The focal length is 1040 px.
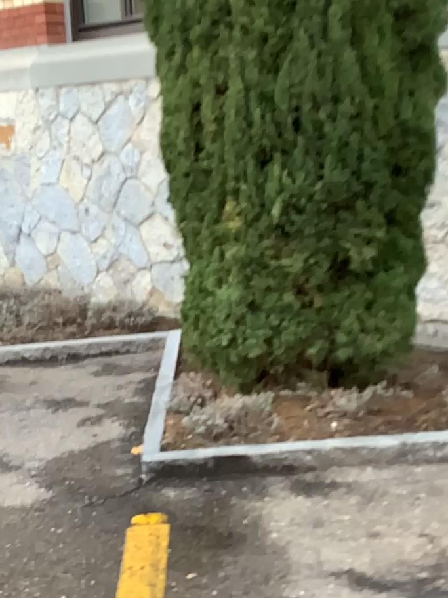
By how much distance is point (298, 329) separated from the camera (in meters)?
4.23

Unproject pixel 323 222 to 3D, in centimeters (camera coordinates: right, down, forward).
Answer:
(39, -30, 410)

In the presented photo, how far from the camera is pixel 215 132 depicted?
161 inches

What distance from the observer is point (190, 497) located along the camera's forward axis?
3.84m

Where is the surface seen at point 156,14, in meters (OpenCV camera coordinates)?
(-0.27, -1.12, 4.09)

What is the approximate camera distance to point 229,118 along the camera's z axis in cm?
401

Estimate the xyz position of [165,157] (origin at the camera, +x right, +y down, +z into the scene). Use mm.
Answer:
(-242, -584, 4304)

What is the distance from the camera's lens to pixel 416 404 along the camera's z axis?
169 inches

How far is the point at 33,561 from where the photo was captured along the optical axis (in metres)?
3.40

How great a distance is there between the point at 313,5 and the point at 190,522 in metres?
1.91

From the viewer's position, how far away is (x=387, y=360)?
446cm

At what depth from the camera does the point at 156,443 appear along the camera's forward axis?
13.6 ft

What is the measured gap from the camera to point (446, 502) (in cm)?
360
